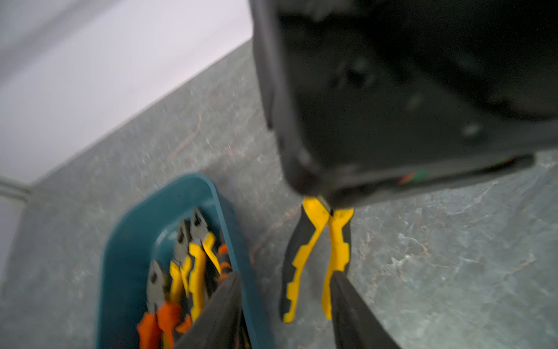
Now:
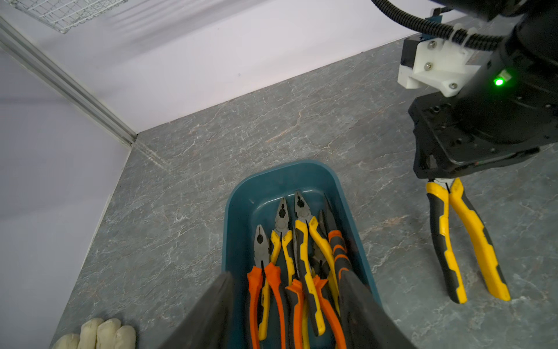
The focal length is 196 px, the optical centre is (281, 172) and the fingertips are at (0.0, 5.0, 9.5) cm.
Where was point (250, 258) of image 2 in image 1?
[145, 305]
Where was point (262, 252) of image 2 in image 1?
[156, 293]
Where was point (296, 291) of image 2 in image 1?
[184, 330]
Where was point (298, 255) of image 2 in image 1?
[189, 286]
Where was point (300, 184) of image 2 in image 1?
[200, 197]
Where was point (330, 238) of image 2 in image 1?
[219, 255]
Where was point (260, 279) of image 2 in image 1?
[152, 327]
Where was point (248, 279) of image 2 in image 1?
[139, 331]
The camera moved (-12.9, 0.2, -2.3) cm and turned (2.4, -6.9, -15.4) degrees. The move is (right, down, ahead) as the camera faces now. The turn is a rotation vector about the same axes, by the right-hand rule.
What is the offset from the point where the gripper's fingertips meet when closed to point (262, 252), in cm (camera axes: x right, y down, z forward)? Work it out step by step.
Same point in image 1: (156, 293)
Lens distortion: small
Corrected for the turn = (156, 293) rotated by (-2.4, 6.9, 15.4) degrees = (158, 262)
Shift in x = 158 - 262 = -104 px
Pixels from centre = 158 - 281 = -123 px
Depth = (focal length × move right - pixels from centre × move ahead) / shift = (196 × (-12.9) - (-123) × (-2.3)) / (-104) = (-2528.4 - 282.9) / (-104) = -2811.3 / (-104) = 27.0 cm
Right of the camera ≈ -2.6 cm
Down from the camera ≈ 10.4 cm
From the fingertips = (right, down, depth) - fingertips = (-2.6, 10.4, 27.0) - (0.0, 5.0, 9.5) = (-2.6, 5.4, 17.5) cm
If I closed now, would that point be between the fingertips? no
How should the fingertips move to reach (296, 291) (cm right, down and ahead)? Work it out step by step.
Same point in image 1: (184, 330)
Lens distortion: small
Corrected for the turn = (184, 330) rotated by (-2.4, 6.9, 15.4) degrees = (172, 306)
Shift in x = 172 - 296 = -124 px
Pixels from centre = 172 - 281 = -109 px
Depth = (focal length × move right - pixels from centre × move ahead) / shift = (196 × (-12.9) - (-109) × (-2.3)) / (-124) = (-2528.4 - 250.7) / (-124) = -2779.1 / (-124) = 22.4 cm
Right of the camera ≈ 1.7 cm
Down from the camera ≈ 12.8 cm
From the fingertips = (right, down, depth) - fingertips = (1.7, 12.8, 22.4) - (0.0, 5.0, 9.5) = (1.7, 7.8, 12.9) cm
If I closed now, would that point be between the fingertips? no
